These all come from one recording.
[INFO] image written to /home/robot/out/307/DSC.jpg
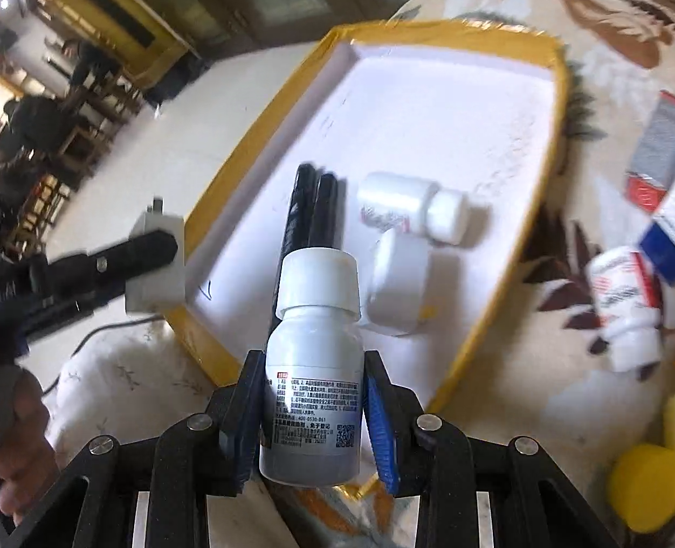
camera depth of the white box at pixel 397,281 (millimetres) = 150
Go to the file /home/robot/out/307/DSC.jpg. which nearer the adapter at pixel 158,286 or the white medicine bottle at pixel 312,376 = white medicine bottle
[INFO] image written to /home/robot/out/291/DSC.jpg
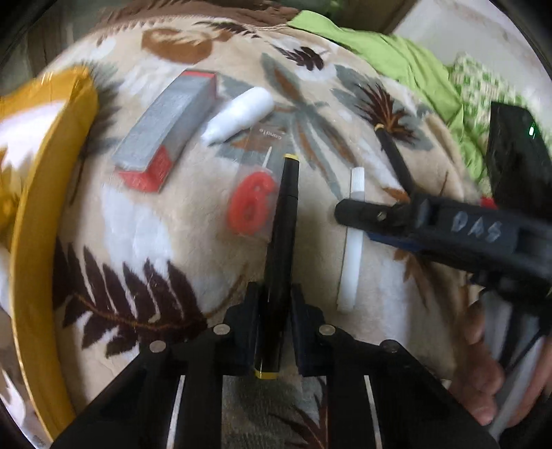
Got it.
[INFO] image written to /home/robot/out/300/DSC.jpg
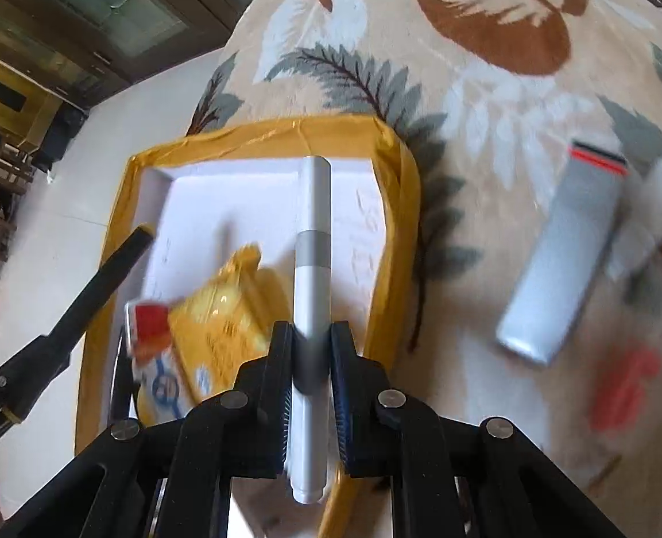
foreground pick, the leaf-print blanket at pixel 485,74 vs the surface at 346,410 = surface at 346,410
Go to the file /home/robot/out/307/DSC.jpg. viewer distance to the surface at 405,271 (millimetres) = 152
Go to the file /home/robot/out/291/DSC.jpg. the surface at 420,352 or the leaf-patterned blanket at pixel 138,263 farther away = surface at 420,352
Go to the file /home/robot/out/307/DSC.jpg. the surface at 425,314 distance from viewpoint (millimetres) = 180
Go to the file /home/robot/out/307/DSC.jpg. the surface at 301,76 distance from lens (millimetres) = 269
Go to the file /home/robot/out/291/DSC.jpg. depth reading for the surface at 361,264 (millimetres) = 153
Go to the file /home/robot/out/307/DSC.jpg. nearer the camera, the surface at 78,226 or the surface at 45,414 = surface at 45,414
